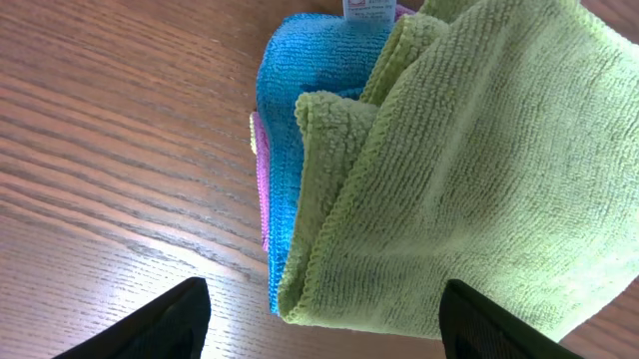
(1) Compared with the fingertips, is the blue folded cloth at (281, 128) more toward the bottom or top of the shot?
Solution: top
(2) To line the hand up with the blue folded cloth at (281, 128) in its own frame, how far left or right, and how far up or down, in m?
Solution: left 0.016 meters, then up 0.032 meters
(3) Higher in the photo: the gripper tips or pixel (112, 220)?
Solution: pixel (112, 220)
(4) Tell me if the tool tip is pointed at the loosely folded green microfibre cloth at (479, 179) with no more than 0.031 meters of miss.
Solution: no
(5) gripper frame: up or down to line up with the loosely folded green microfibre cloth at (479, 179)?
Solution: up
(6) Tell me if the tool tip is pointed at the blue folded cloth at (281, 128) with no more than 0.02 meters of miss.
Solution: no
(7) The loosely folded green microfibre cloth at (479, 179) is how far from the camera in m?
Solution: 0.108 meters
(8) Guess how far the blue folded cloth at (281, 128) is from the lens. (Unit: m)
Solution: 0.136 meters
